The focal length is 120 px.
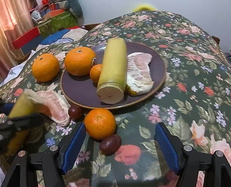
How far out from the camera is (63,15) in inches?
47.89

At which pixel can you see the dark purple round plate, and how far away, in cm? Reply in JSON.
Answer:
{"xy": [81, 90], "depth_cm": 19.5}

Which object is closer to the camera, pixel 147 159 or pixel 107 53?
pixel 147 159

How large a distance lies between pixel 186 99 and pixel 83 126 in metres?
0.145

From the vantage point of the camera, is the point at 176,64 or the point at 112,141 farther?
the point at 176,64

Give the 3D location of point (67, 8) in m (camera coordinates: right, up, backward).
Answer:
(-0.661, 1.159, -1.207)

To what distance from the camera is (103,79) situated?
144mm

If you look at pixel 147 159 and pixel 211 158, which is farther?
pixel 147 159

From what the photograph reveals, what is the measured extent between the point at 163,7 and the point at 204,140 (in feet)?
4.679

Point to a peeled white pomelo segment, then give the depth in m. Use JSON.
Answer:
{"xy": [140, 71], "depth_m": 0.178}

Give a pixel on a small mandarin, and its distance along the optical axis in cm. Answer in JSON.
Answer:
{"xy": [96, 72], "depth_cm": 18.2}

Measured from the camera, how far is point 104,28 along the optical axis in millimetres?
519

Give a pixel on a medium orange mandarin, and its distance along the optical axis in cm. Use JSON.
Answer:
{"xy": [100, 123], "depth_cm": 12.1}

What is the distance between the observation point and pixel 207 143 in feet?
0.361

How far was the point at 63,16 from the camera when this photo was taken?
3.982ft

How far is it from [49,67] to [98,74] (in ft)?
0.376

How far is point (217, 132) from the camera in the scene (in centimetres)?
11.8

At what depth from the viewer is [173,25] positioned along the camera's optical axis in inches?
16.92

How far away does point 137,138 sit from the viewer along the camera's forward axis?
12.9cm

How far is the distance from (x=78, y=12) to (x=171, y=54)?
5.274ft

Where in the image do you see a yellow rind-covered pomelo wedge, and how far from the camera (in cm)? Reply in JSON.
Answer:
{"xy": [113, 67], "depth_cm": 14.9}

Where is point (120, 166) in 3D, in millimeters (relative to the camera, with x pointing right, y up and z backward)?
(5, -77, -108)

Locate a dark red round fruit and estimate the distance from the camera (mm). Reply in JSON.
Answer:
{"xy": [110, 144], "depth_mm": 116}
